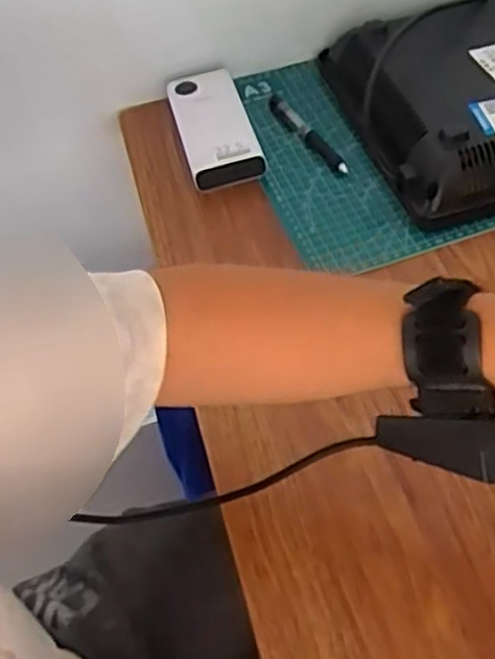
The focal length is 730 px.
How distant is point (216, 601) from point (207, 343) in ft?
1.005

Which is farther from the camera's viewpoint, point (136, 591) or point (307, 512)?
point (136, 591)

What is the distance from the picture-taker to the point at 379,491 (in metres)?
0.483

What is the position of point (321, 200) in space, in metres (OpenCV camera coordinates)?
(0.067, -0.117, 0.654)

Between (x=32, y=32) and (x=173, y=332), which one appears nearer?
(x=173, y=332)

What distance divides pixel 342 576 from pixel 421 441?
143 mm

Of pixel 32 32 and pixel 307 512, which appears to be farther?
pixel 32 32

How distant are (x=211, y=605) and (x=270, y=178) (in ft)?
1.209

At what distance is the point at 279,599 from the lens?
1.489ft

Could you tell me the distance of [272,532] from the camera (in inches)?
18.56

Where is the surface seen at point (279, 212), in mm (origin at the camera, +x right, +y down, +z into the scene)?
(30, -107, 659)

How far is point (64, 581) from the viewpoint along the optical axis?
633mm

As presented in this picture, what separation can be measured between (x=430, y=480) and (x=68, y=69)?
1.466 feet

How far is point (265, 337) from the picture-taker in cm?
37.3

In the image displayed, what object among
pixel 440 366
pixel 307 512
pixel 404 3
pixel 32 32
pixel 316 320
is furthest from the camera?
pixel 404 3

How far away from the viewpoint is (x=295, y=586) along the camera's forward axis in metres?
0.456

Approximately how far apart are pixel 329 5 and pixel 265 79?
0.334 feet

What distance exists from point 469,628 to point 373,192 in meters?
0.375

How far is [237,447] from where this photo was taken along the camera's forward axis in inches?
20.86

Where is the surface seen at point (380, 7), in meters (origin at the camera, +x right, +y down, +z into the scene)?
(0.144, -0.350, 0.764)

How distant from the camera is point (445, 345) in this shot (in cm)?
32.4

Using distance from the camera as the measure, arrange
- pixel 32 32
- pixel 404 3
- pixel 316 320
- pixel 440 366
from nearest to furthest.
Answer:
pixel 440 366, pixel 316 320, pixel 32 32, pixel 404 3

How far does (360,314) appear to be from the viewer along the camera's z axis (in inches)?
13.91
